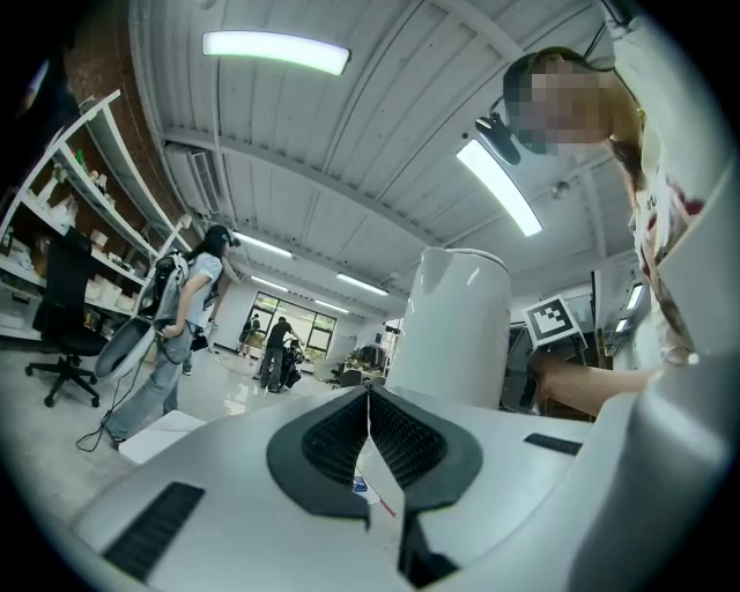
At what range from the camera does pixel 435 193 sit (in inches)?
70.81

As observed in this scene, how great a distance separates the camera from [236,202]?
2.454 m

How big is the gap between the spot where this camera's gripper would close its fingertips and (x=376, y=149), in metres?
2.070

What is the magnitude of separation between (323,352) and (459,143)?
19.393ft

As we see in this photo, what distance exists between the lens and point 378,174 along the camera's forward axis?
1737 mm

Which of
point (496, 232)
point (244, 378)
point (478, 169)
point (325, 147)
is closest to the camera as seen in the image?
point (478, 169)

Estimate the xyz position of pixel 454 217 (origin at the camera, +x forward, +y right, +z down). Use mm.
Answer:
(2031, 1109, -1029)

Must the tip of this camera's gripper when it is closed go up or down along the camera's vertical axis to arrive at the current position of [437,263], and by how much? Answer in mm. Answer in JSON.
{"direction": "up", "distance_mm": 96}

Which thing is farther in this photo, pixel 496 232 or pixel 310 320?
pixel 310 320

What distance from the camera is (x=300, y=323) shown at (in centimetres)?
550.6

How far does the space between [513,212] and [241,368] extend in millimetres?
5671

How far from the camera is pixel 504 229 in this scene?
1936 mm

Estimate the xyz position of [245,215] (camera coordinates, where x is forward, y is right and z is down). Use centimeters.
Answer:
(274.5, -231.5, -154.3)

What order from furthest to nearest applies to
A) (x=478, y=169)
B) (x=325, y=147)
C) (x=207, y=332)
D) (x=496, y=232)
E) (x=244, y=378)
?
(x=207, y=332), (x=244, y=378), (x=496, y=232), (x=325, y=147), (x=478, y=169)

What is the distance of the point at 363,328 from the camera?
616.6 centimetres

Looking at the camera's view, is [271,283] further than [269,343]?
Yes

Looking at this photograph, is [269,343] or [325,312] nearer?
[269,343]

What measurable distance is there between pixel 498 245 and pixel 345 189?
229.6cm

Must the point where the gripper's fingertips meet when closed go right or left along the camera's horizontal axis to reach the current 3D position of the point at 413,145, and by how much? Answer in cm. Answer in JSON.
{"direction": "right", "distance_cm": 41.8}

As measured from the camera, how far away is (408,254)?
2992 millimetres

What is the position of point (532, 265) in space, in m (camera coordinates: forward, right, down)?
(2.310, 2.744, -0.541)

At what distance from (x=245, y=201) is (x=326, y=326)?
4.293 meters

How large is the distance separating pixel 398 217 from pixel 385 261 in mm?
1231

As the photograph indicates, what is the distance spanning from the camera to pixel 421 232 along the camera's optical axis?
7.620 ft

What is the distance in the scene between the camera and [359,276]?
4.006m

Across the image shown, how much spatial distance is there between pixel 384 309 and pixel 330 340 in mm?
2114

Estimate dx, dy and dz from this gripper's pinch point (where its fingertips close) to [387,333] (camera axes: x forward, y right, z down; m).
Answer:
(6.147, 0.676, 1.254)
